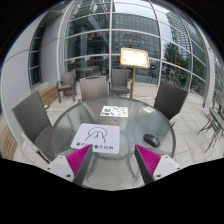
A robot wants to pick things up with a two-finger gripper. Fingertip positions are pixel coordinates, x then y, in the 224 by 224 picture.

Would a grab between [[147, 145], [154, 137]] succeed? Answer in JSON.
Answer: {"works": true}

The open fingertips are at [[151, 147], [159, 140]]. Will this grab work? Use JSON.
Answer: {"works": true}

